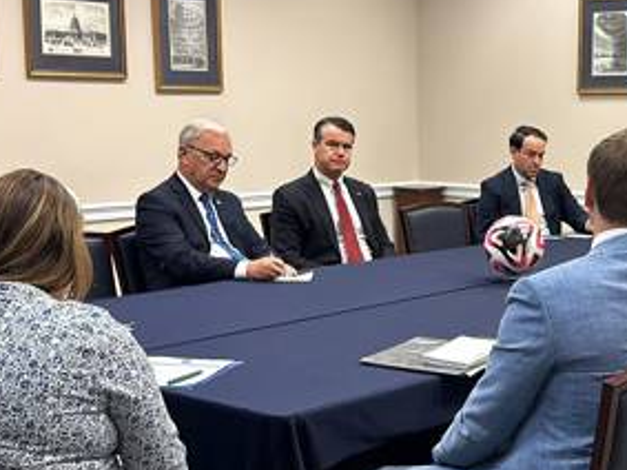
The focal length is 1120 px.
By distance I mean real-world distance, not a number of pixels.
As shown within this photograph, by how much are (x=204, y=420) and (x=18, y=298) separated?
1.79ft

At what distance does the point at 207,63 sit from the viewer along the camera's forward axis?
21.6ft

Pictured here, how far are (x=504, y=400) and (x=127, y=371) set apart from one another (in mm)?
644

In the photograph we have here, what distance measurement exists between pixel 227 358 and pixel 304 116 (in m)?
4.62

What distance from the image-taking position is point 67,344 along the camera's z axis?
1.84m

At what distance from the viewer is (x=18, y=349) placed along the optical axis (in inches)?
71.7

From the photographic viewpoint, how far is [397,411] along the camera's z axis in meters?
2.32

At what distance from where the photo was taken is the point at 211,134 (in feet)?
14.1

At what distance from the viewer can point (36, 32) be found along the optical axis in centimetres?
585

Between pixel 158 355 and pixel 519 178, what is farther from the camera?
pixel 519 178

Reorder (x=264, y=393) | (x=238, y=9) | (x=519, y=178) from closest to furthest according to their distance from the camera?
(x=264, y=393)
(x=519, y=178)
(x=238, y=9)

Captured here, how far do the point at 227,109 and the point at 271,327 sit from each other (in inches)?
151

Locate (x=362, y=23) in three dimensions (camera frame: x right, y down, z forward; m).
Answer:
(0.33, -1.40, 7.50)

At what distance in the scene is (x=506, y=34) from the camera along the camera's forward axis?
739 cm

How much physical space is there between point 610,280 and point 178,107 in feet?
15.7

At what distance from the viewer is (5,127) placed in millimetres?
5781

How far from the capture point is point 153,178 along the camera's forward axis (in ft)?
21.0

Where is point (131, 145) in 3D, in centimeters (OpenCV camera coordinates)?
(-96, -48, 629)

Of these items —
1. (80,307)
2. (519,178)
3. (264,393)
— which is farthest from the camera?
(519,178)

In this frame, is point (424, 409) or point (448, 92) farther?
point (448, 92)

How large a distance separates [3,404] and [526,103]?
5.94 meters

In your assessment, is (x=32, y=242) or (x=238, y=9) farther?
(x=238, y=9)

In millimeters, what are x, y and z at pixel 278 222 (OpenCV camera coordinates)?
(-144, -51, 4843)
